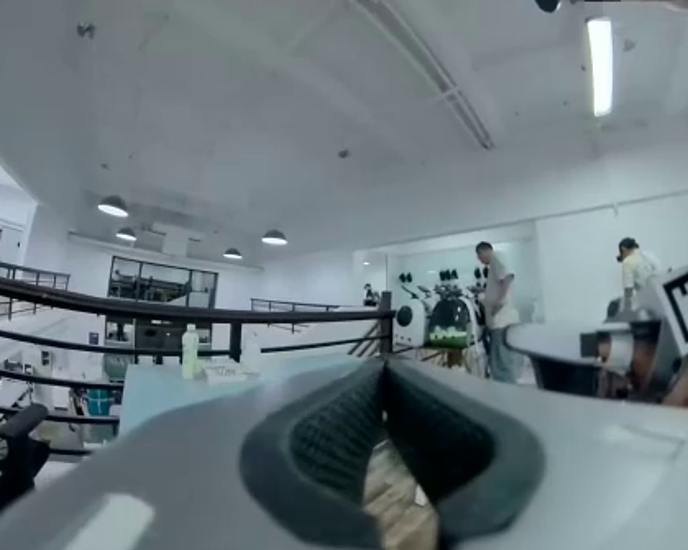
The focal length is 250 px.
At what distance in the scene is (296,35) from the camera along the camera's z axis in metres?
1.854

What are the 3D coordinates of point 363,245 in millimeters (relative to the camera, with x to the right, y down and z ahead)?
(390, -589, 4913)

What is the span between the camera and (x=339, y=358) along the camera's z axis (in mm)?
1564

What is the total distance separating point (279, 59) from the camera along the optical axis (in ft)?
7.149

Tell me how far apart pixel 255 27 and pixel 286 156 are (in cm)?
249.4

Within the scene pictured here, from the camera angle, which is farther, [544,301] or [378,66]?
[544,301]

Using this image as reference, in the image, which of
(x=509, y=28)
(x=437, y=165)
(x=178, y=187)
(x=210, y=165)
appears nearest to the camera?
(x=509, y=28)

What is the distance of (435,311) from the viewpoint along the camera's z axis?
205.5 centimetres

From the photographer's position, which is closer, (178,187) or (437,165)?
(437,165)

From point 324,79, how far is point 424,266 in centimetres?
482.7

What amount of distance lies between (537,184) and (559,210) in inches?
19.27

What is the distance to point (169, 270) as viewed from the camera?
22.144ft

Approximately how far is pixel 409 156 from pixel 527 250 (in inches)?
124.27

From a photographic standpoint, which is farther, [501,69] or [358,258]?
[358,258]

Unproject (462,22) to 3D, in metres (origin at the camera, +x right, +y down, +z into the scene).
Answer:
(1.045, -2.369, 1.428)

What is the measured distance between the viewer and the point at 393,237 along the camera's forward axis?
14.502 ft

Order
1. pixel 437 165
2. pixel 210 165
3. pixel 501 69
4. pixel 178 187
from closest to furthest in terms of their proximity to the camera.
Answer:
pixel 501 69 → pixel 437 165 → pixel 210 165 → pixel 178 187

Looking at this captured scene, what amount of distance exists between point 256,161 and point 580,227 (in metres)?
5.413

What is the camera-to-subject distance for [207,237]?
6894 millimetres

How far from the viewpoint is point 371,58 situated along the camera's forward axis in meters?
2.096

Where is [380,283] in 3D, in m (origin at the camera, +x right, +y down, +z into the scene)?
(0.938, 0.225, 6.433)

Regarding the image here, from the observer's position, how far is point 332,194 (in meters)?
5.669

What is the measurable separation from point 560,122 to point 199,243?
867.7cm
